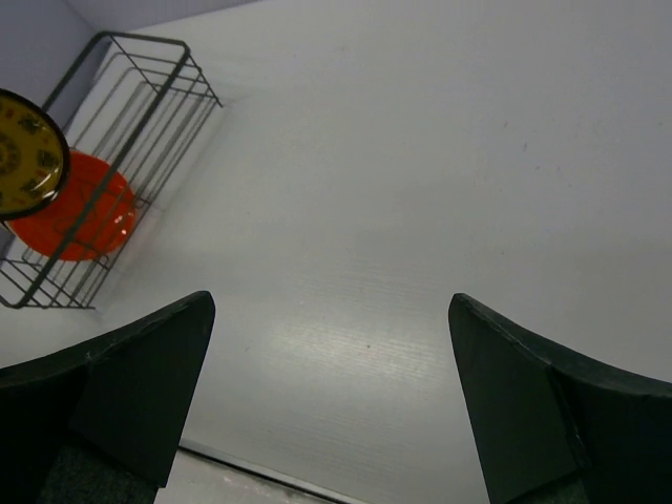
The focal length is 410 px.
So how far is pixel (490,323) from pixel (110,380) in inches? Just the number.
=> 3.6
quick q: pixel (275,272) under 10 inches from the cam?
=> No.
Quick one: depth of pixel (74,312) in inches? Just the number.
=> 23.6
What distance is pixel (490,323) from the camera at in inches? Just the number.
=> 4.2
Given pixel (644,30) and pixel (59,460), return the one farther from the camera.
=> pixel (644,30)
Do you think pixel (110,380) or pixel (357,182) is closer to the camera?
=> pixel (110,380)
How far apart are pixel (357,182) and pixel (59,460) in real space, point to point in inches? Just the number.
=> 17.5
